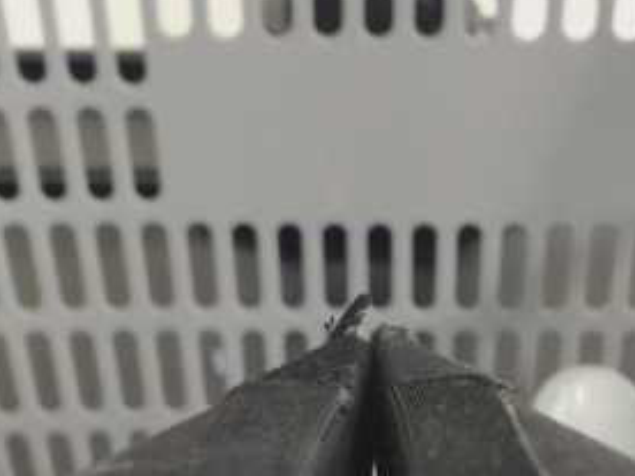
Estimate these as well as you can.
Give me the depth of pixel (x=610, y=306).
53.0 cm
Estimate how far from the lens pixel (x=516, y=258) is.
52.9 cm
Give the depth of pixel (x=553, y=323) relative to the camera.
53.4 cm
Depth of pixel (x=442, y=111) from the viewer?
47.9 cm
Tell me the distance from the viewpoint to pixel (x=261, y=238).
50.5 cm
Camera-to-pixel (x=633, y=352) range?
54.4 cm
